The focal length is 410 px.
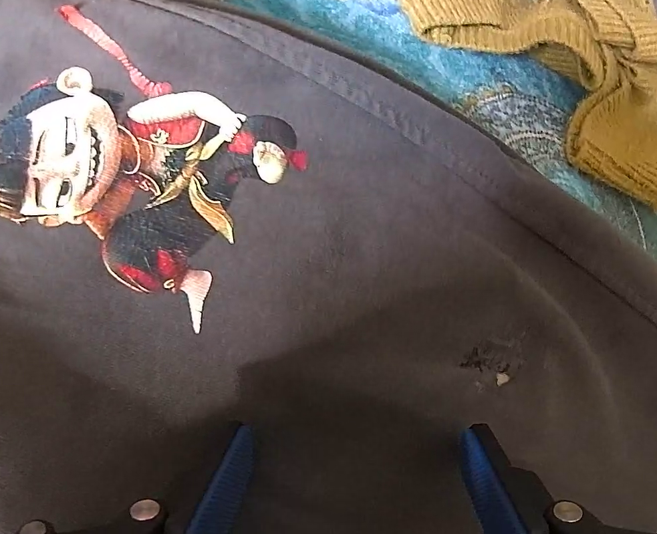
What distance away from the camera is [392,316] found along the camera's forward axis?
137mm

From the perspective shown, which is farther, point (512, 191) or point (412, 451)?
point (512, 191)

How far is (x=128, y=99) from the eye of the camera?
12.6 cm

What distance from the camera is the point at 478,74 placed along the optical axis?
0.631ft

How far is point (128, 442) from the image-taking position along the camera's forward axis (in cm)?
10.3

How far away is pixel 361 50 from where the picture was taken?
0.180 meters

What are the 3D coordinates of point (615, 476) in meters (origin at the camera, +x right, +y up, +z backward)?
(0.137, -0.095, -0.141)

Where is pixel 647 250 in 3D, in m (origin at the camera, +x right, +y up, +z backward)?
(0.194, 0.017, -0.198)

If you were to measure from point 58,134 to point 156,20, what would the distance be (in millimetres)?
58

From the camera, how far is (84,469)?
0.312ft

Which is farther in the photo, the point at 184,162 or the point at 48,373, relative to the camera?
the point at 184,162

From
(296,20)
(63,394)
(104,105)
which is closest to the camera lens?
(63,394)

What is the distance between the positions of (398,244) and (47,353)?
12.2cm

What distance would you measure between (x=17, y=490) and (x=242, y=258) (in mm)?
106

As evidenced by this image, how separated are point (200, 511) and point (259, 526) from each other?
4.5cm

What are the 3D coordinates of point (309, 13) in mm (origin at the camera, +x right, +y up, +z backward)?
(-11, 128, -179)

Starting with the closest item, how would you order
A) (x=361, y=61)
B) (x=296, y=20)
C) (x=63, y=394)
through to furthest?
(x=63, y=394) → (x=361, y=61) → (x=296, y=20)

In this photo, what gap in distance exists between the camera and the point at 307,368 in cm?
12.6

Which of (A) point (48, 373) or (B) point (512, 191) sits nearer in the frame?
(A) point (48, 373)

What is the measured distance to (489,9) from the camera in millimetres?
186

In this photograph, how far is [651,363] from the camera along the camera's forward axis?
0.159m

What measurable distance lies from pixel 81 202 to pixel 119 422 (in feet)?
0.232

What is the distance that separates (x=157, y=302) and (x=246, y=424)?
4.6 centimetres
